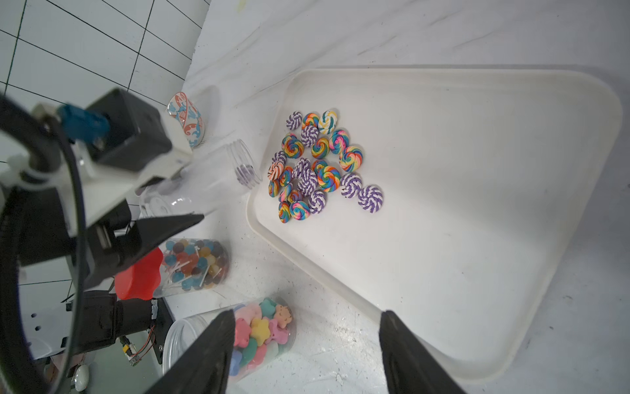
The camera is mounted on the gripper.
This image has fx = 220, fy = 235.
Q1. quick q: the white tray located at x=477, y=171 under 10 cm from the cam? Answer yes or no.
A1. no

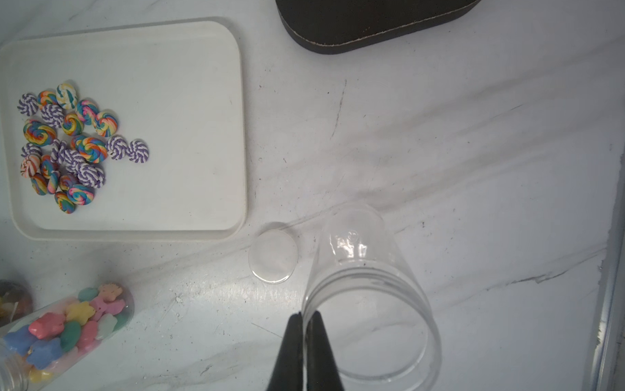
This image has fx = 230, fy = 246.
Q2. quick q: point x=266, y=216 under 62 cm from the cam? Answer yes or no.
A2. yes

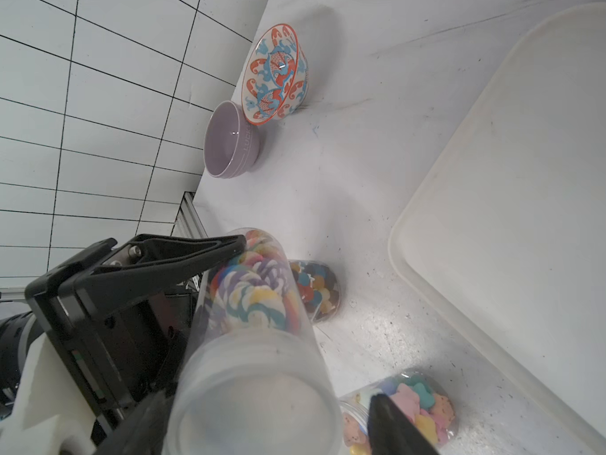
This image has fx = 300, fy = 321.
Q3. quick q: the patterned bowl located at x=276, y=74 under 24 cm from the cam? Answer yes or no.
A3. no

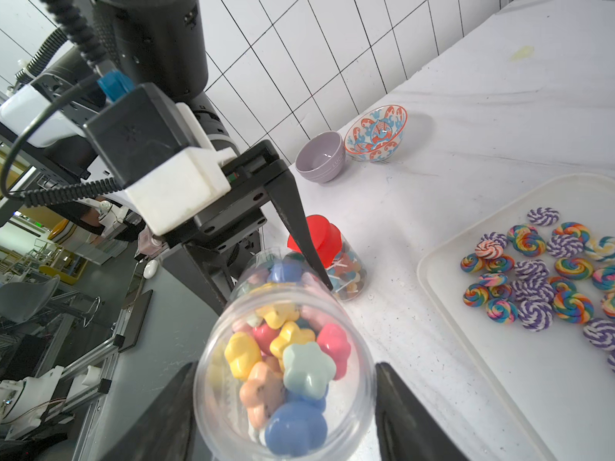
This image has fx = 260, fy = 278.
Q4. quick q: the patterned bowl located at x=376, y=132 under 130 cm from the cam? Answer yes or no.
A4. yes

